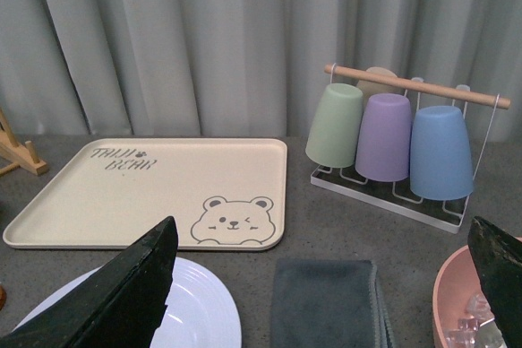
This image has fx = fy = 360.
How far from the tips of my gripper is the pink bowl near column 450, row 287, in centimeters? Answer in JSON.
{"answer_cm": 28.7}

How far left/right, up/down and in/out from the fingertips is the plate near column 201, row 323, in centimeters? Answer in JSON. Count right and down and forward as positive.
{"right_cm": -9.4, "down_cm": 26.1, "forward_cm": 14.2}

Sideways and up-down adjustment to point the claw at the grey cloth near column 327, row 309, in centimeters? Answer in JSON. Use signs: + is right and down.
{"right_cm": 3.4, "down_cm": 26.4}

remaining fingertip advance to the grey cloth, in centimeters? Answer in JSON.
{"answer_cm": 16.0}

